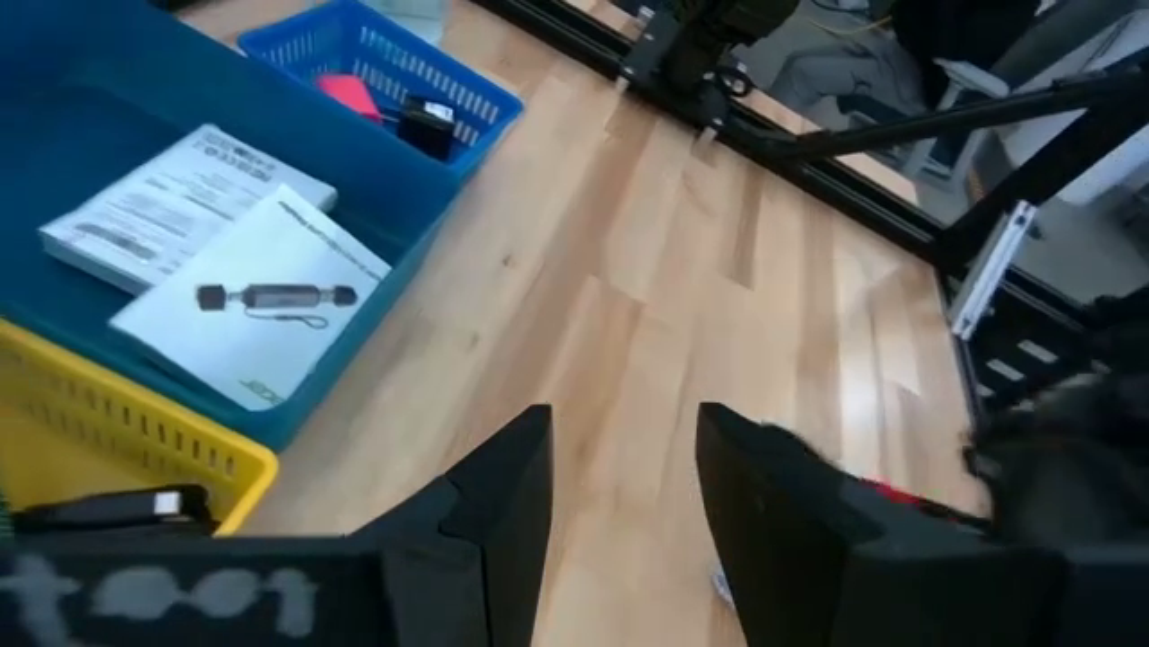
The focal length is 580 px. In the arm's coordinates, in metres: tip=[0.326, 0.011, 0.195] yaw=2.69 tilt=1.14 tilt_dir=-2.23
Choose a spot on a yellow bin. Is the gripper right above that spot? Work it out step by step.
Yellow bin: pixel (97, 437)
Where the gripper would land: below the picture
Error right in the picture ≈ -0.145 m
Error up in the picture ≈ 0.067 m
Picture right, in the arm's axes = (cos(yaw), sin(yaw)) = (cos(2.69), sin(2.69)) = (-0.900, 0.436)
Picture up, in the arm's axes = (-sin(yaw), cos(yaw)) = (-0.436, -0.900)
Move = error right · picture right + error up · picture up = -0.145 · (-0.900, 0.436) + 0.067 · (-0.436, -0.900) = (0.101, -0.124) m
Goal = tip + move = (0.326, 0.011) + (0.101, -0.124) = (0.427, -0.113) m
Distance to move = √(0.101² + (-0.124)²) = 0.160 m
Lined up (within 0.02 m)? 0.160 ≥ 0.02, so no
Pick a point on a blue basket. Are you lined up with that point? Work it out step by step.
Blue basket: pixel (117, 78)
Where the gripper would land: below the picture
Error right in the picture ≈ -0.242 m
Error up in the picture ≈ 0.287 m
Picture right, in the arm's axes = (cos(yaw), sin(yaw)) = (cos(2.69), sin(2.69)) = (-0.900, 0.436)
Picture up, in the arm's axes = (-sin(yaw), cos(yaw)) = (-0.436, -0.900)
Move = error right · picture right + error up · picture up = -0.242 · (-0.900, 0.436) + 0.287 · (-0.436, -0.900) = (0.093, -0.364) m
Goal = tip + move = (0.326, 0.011) + (0.093, -0.364) = (0.419, -0.353) m
Distance to move = √(0.093² + (-0.364)²) = 0.376 m
Lined up (within 0.02 m)? 0.376 ≥ 0.02, so no
